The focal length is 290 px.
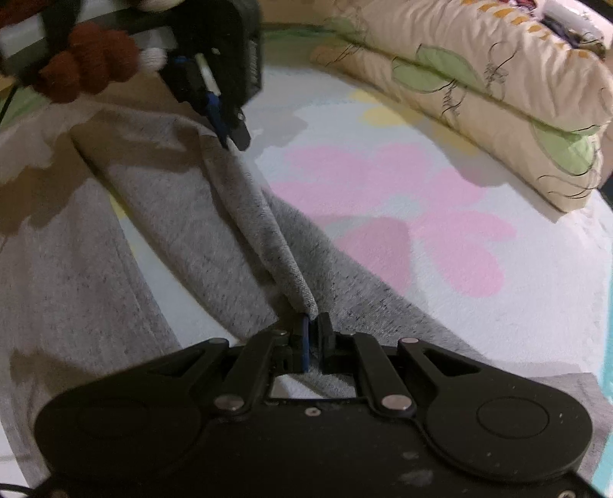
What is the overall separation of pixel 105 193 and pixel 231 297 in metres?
0.164

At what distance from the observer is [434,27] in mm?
296

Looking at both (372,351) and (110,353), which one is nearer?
(372,351)

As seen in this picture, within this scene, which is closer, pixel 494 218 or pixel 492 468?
pixel 492 468

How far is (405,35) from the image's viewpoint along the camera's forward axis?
13.33 inches

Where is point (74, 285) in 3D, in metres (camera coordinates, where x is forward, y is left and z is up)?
(0.156, 0.177, -0.021)

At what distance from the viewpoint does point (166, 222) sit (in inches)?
7.33

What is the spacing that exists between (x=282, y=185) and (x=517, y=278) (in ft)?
0.826

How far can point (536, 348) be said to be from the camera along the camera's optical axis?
0.187 meters

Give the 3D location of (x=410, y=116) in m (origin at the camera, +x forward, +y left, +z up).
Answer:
(0.414, -0.160, 0.234)

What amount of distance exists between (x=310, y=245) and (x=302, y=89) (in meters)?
0.383

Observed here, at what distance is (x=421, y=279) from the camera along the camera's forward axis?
21.9 centimetres

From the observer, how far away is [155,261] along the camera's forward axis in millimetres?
184

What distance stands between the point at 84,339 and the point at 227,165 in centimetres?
16.8

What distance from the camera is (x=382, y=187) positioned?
287 mm

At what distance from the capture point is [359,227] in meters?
0.245

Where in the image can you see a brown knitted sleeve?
(88, 65)

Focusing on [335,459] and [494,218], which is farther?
[494,218]
